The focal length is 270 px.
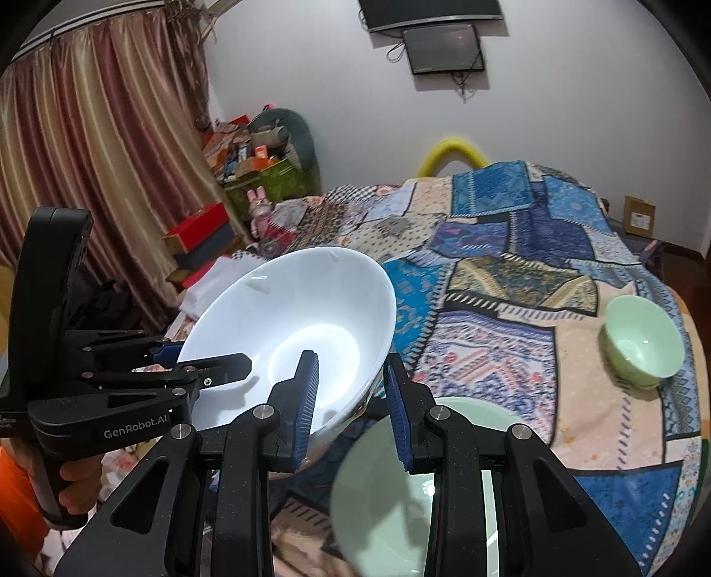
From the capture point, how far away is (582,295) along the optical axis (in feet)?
0.920

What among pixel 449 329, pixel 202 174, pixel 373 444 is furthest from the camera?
pixel 202 174

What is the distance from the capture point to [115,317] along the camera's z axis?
0.920 meters

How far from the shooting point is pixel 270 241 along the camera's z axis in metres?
1.036

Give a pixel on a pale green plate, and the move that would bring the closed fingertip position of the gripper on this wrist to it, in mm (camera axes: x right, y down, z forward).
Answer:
(391, 484), offset (37, 128, 67)

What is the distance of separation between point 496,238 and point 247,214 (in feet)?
4.959

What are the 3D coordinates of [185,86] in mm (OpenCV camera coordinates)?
(-1188, -1525, 1300)

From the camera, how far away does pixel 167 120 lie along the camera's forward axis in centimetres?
119.9

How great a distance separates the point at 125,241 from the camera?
1.146 m

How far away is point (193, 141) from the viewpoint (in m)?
1.408

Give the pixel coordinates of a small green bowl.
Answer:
(640, 350)

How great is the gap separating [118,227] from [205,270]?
32.96 inches

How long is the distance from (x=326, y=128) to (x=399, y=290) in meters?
1.530

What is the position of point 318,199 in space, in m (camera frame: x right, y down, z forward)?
(-0.121, -0.397, 1.093)

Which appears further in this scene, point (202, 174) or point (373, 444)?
point (202, 174)

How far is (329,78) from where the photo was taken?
127.0 cm

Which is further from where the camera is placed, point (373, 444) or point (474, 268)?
point (474, 268)

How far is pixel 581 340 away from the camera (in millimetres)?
247

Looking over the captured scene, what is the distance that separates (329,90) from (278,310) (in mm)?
1695
